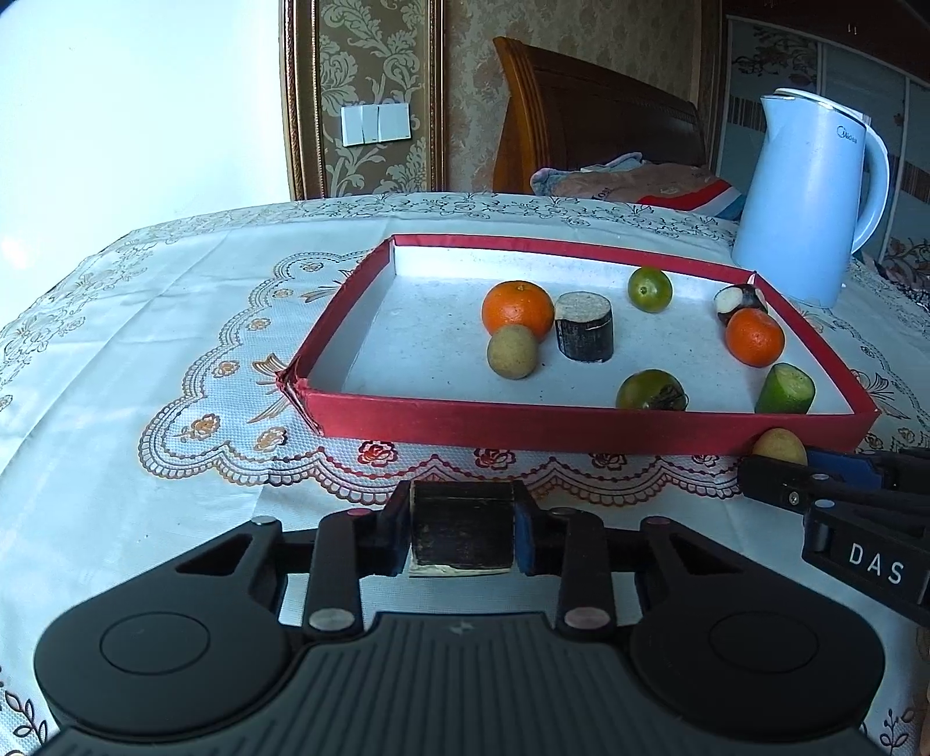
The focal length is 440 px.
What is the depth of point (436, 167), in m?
0.994
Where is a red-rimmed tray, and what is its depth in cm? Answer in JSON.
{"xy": [392, 363], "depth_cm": 24.6}
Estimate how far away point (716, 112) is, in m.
2.282
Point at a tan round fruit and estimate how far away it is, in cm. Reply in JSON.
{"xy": [511, 348], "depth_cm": 22.2}
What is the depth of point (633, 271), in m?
0.322
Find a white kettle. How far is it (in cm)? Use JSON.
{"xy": [802, 224], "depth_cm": 32.9}
